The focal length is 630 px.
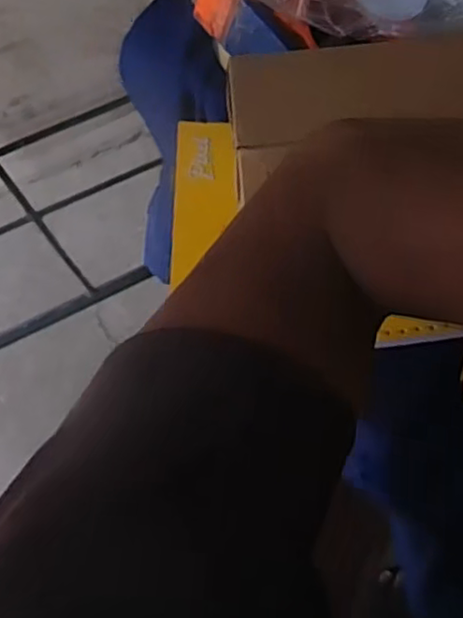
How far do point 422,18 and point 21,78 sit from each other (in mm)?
357

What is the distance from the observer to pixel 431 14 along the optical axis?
1.080ft

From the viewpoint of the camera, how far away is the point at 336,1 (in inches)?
13.06

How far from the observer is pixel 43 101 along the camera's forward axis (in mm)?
567

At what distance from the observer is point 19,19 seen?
0.476 m

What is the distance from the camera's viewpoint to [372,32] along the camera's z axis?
336 mm

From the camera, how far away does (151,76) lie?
1.517ft

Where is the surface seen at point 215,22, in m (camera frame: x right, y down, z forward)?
(-0.011, -0.186, 0.385)

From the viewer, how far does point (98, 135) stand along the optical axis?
68.3 centimetres

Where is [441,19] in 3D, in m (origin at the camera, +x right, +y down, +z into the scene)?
(0.120, -0.165, 0.328)

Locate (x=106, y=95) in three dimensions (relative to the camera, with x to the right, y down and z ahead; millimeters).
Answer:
(-123, -212, 606)

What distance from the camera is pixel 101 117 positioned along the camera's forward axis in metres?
0.628

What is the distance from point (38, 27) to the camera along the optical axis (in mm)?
491
